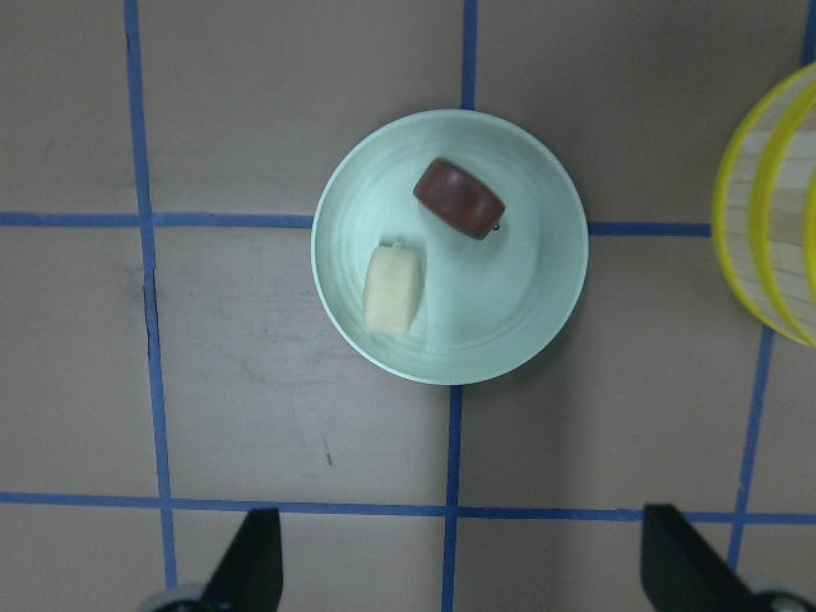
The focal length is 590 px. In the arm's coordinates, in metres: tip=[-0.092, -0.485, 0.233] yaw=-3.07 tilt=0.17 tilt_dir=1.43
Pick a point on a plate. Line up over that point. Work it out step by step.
Plate: pixel (500, 293)
Going straight down, the gripper lands at: (442, 286)
Error right in the image ≈ 0.041 m
Error up in the image ≈ -0.004 m
Image right, in the arm's axes = (cos(yaw), sin(yaw)) = (cos(-3.07), sin(-3.07)) = (-0.997, -0.072)
Image up, in the arm's axes = (-sin(yaw), cos(yaw)) = (0.072, -0.997)
Move = error right × image right + error up × image up = 0.041 × (-0.997, -0.072) + (-0.004) × (0.072, -0.997) = (-0.041, 0.001) m
Target = tip + move = (-0.092, -0.485) + (-0.041, 0.001) = (-0.133, -0.484) m
Length of the move = √((-0.041)² + 0.001²) = 0.041 m
Lined up to begin with (within 0.02 m)? 0.041 ≥ 0.02, so no
